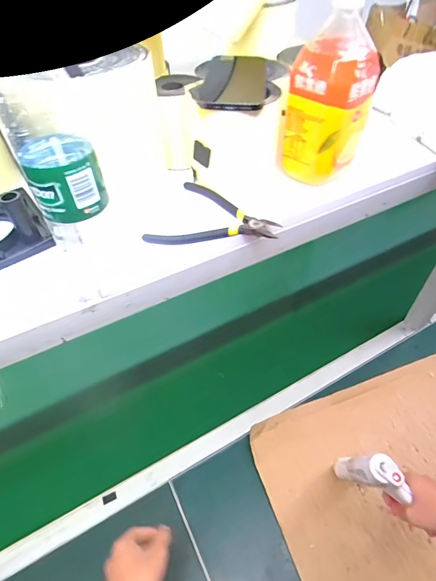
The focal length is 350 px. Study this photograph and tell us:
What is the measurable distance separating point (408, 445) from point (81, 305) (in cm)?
68.2

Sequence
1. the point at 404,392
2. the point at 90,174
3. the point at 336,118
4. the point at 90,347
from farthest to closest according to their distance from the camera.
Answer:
the point at 90,347 > the point at 404,392 > the point at 336,118 > the point at 90,174

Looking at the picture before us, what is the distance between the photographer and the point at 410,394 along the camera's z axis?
0.759 meters

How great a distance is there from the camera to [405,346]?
2.795 feet

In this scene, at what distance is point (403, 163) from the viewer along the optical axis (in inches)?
22.33

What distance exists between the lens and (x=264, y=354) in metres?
1.160

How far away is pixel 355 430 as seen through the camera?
0.717 metres

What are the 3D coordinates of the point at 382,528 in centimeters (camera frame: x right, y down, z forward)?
(28.2, 40.7, 61.2)

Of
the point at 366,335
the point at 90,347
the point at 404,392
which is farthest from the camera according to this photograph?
the point at 90,347

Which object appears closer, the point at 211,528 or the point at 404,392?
the point at 211,528

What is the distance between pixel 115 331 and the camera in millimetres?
1183

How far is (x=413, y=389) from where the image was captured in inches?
30.32

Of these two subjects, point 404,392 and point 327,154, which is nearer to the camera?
point 327,154

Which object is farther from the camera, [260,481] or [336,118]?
[260,481]

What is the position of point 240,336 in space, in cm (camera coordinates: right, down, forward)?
(7.5, 15.3, 117.8)

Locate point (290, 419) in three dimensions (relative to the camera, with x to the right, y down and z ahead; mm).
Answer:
(149, 265, 725)

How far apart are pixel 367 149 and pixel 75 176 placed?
546 millimetres

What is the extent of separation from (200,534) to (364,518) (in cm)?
28.8

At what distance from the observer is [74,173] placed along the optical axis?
0.290m

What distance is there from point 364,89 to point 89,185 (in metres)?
0.315

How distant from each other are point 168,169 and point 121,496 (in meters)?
0.595

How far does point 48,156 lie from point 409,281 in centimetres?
79.9

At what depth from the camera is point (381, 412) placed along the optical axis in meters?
0.736
